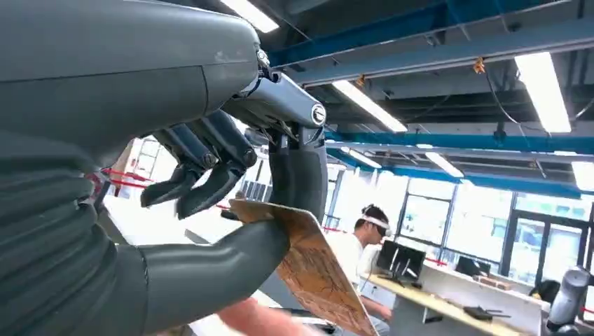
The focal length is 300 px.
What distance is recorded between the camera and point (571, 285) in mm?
1187

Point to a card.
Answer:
(318, 276)
